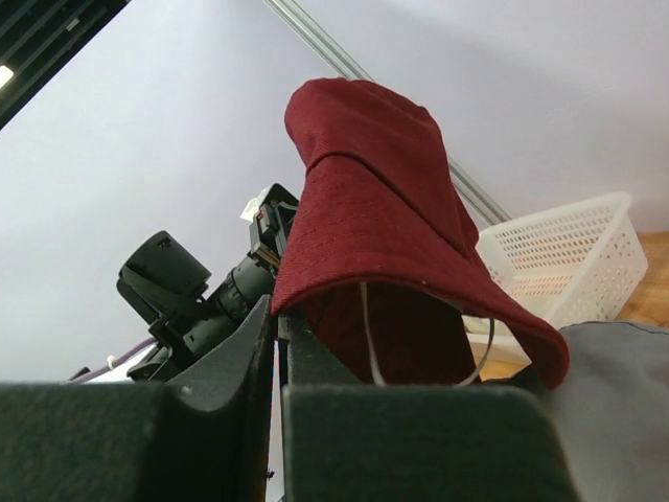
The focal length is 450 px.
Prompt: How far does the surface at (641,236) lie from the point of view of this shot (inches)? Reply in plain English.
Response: Seen from the camera, the surface at (641,236) lies at a depth of 27.4 in.

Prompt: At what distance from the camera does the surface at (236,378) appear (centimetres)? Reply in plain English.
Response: From the viewpoint of this photo, the surface at (236,378) is 8.0 cm away.

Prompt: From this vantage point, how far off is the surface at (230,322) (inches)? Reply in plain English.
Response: The distance from the camera to the surface at (230,322) is 14.6 in.

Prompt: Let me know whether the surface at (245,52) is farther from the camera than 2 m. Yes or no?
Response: no

